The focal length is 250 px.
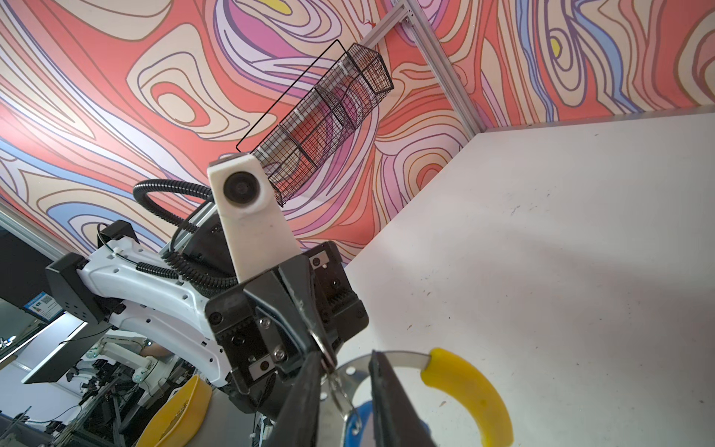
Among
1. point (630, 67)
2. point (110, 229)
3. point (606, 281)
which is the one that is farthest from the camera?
point (630, 67)

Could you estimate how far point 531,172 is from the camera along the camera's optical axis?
1.540ft

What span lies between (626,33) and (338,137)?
0.525m

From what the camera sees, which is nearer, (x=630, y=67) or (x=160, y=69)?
(x=630, y=67)

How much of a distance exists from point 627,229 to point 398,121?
1.763ft

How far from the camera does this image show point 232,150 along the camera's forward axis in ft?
2.125

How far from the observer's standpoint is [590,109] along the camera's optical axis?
0.472 meters

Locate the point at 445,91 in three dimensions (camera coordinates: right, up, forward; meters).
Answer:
(0.297, 0.355, 0.719)

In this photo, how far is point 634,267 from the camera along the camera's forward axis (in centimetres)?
26.8

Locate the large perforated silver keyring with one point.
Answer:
(472, 390)

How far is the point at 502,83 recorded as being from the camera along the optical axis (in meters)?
0.592

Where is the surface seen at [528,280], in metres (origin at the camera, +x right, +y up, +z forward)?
(0.250, -0.073, 0.335)

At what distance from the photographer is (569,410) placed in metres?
0.230

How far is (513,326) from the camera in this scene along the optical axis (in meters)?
0.310

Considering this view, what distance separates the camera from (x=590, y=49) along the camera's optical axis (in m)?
0.416

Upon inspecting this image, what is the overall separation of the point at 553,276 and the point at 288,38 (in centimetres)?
69.9

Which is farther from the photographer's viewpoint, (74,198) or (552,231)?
(74,198)

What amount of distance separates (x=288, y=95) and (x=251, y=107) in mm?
95
